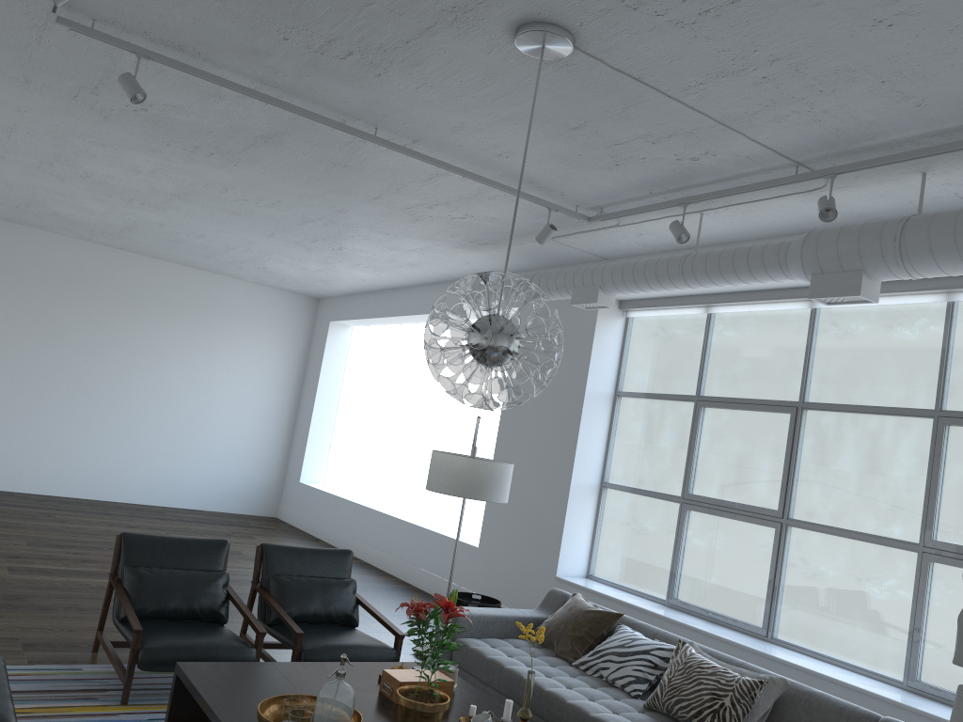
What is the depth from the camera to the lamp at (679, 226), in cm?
494.0
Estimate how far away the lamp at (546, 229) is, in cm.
549.8
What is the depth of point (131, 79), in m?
4.060
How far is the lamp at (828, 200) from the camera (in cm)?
412.3
